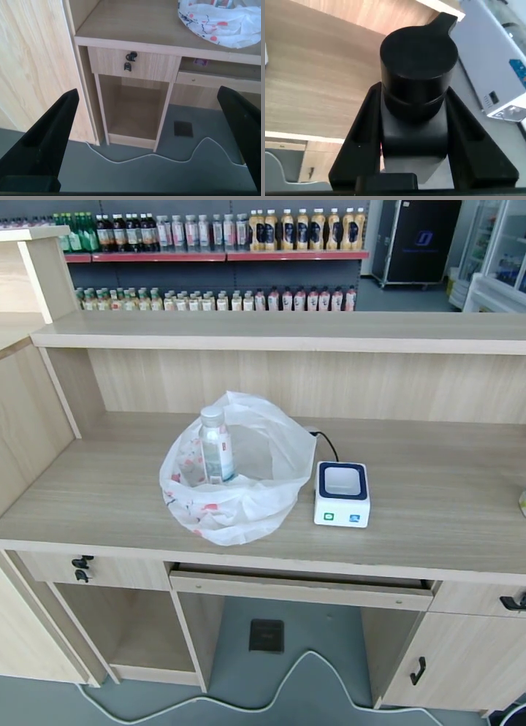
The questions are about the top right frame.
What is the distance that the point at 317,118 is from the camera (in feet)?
1.498

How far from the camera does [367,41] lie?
70.3 cm

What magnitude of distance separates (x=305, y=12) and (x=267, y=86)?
348 mm

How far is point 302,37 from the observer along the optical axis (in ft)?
1.874

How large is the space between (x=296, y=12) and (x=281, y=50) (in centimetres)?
20.0

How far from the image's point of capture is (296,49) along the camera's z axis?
21.09 inches

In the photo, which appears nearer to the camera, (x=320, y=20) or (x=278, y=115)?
(x=278, y=115)

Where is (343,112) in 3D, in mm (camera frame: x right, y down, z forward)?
(-148, 42, 503)

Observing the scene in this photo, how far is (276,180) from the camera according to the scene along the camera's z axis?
87.0cm

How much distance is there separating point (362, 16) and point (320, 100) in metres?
0.389

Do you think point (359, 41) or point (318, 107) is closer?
point (318, 107)

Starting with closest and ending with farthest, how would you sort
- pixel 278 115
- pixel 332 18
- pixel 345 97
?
pixel 278 115
pixel 345 97
pixel 332 18

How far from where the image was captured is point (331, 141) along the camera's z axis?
1.494 feet

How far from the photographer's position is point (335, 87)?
1.748ft

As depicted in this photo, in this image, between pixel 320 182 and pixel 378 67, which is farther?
pixel 320 182

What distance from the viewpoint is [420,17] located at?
0.736 metres

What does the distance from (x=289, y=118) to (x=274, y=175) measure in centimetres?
66.6

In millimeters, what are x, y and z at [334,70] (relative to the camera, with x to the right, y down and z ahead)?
(-195, -86, 563)

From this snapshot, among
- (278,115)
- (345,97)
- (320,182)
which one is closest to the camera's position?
(278,115)

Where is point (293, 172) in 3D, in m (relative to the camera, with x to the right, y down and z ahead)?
(-0.537, 0.394, 0.921)

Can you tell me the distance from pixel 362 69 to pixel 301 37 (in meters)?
0.219

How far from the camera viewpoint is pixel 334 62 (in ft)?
1.904

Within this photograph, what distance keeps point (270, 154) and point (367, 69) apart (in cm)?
72.7
